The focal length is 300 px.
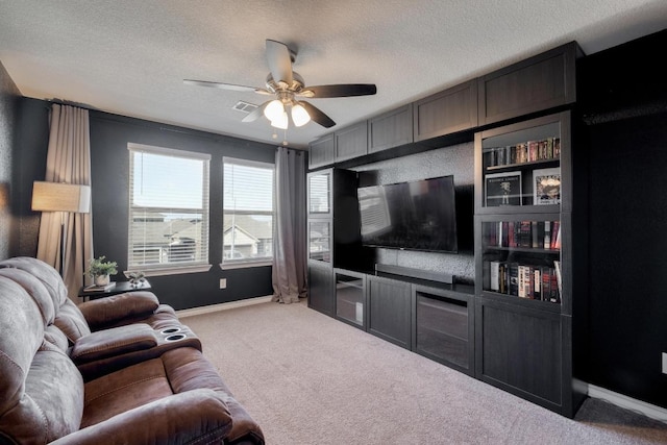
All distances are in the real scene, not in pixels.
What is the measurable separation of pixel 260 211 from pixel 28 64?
2894 mm

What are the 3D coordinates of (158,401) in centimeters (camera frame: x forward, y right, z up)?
(108, -62, -64)

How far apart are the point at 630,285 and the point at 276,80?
288 cm

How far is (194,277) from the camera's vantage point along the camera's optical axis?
4141 millimetres

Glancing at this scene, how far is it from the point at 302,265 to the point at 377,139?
2.54 metres

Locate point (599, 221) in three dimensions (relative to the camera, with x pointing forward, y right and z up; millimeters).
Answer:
(2258, 1996, 8)

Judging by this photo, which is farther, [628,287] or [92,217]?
[92,217]

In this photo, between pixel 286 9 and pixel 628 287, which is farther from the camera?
pixel 628 287

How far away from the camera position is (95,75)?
2625 mm

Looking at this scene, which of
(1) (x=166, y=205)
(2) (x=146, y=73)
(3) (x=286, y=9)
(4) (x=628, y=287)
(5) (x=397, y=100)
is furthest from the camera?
(1) (x=166, y=205)

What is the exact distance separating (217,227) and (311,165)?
1.64 metres

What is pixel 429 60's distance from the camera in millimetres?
2344

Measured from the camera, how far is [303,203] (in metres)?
5.09

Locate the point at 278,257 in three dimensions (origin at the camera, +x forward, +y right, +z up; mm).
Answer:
(4750, -863, -559)

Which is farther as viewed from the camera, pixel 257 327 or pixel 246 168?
pixel 246 168

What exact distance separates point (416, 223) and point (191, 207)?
9.82 ft

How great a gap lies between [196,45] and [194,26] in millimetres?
218

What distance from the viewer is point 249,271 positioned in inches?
182

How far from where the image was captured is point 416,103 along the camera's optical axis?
301 cm

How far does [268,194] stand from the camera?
16.0 ft

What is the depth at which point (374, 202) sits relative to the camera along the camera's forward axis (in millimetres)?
3664

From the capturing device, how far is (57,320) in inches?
68.9

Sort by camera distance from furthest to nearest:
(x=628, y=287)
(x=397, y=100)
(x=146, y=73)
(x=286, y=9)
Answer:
(x=397, y=100) > (x=146, y=73) > (x=628, y=287) > (x=286, y=9)
